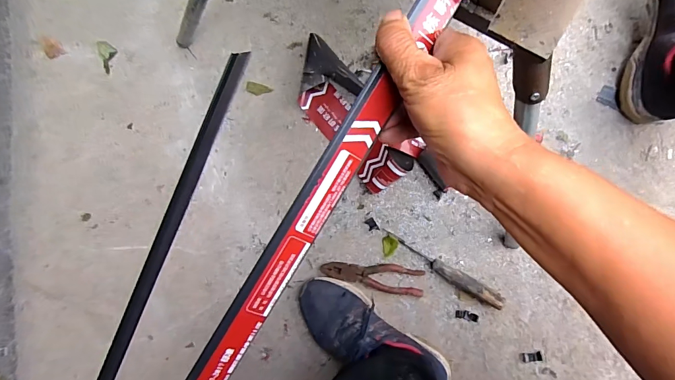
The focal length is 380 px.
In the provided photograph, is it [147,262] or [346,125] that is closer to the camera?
[346,125]

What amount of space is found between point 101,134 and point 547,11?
0.770 metres

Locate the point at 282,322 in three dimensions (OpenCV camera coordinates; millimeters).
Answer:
(-99, 239, 694)

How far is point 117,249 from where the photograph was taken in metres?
0.742

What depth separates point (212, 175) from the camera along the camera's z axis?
0.716 m

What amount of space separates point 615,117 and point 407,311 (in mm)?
456

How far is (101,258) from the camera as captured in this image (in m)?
0.739

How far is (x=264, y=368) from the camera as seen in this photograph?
70.6cm

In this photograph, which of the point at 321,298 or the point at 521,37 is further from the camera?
the point at 321,298

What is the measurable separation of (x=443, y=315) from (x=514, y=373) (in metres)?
0.145

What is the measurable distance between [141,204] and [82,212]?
142mm

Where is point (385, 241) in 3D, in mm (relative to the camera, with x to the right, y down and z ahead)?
(83, 89, 659)

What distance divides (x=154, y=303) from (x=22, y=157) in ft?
1.406

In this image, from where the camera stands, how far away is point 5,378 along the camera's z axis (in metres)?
0.871

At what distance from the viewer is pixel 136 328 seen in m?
0.750

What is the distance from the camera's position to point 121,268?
743mm

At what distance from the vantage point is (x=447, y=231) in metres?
0.645

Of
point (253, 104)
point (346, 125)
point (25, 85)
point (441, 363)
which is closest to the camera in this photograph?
point (346, 125)

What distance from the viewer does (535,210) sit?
0.225 metres

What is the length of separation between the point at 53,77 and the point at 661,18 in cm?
102.9

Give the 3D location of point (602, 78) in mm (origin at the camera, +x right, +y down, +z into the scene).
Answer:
(417, -176, 587)

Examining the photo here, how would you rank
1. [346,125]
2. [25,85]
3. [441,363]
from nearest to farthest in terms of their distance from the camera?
[346,125] → [441,363] → [25,85]

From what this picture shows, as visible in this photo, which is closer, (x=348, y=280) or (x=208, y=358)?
(x=208, y=358)
